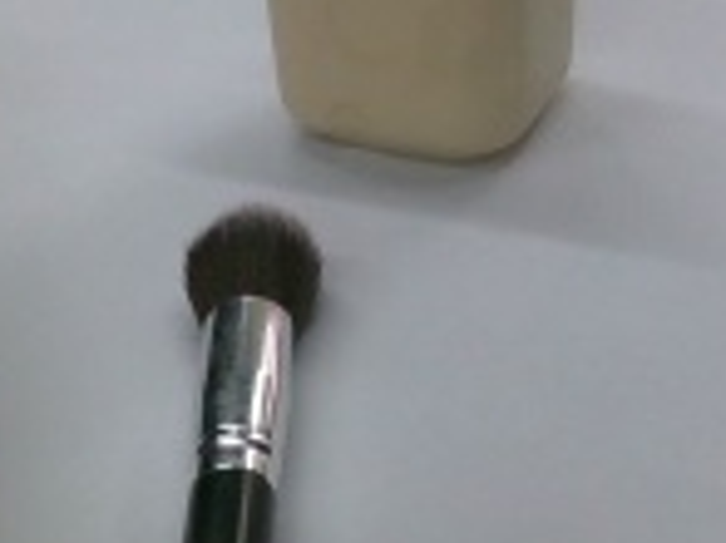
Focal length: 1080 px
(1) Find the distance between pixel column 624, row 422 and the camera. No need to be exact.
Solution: From the look of it, pixel column 624, row 422 is 23cm from the camera.
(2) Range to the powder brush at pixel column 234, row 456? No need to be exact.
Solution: The distance between the lens and the powder brush at pixel column 234, row 456 is 21cm.
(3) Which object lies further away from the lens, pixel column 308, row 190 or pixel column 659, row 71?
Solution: In this photo, of pixel column 308, row 190 and pixel column 659, row 71, the more distant one is pixel column 659, row 71.
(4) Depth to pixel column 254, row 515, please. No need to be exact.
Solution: Looking through the camera, pixel column 254, row 515 is about 20cm away.
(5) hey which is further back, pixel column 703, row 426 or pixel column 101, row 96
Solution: Of pixel column 703, row 426 and pixel column 101, row 96, the more distant from the viewpoint is pixel column 101, row 96.
